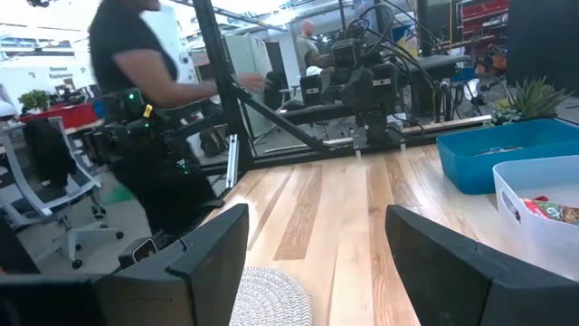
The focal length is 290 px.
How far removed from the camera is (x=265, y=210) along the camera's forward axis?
1.875 ft

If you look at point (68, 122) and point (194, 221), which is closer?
point (194, 221)

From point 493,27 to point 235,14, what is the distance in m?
3.748

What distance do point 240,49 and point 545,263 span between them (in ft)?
14.926

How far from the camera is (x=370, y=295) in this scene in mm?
317

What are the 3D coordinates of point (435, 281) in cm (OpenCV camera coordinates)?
(3.8, 3.0, 7.6)

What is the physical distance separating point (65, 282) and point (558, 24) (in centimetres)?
415.6

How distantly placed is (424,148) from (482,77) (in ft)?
13.435

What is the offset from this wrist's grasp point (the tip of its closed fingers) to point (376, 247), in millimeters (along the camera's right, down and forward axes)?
(104, 91, 281)

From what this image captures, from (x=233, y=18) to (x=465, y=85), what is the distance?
323.0 centimetres

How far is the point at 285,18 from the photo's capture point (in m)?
4.317

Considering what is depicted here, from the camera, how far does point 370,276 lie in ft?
1.125

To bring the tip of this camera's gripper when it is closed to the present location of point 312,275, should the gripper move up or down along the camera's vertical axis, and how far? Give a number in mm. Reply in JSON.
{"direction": "down", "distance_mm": 120}

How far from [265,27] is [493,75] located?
324.7 centimetres

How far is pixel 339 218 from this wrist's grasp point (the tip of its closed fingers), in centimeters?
38.5

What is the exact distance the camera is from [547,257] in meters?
0.271

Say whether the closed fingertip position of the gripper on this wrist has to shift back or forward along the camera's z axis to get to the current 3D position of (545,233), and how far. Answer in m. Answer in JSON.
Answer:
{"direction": "forward", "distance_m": 0.144}

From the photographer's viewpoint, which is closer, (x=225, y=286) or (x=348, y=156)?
(x=225, y=286)

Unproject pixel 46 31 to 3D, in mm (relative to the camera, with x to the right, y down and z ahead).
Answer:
(-3295, -1800, 3925)

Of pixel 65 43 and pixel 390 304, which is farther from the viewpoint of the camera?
pixel 65 43

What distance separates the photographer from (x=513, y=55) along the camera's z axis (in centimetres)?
351.0

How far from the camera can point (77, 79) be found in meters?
4.151

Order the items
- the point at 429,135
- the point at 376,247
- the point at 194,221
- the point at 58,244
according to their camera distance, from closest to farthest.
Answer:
the point at 376,247 → the point at 194,221 → the point at 429,135 → the point at 58,244

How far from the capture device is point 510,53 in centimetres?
355.3

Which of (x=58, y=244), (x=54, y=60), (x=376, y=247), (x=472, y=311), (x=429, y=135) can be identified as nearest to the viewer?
(x=472, y=311)

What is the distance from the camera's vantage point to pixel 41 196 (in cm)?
213.7

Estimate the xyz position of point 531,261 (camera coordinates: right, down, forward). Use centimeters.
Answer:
(24.8, 9.9, 29.9)
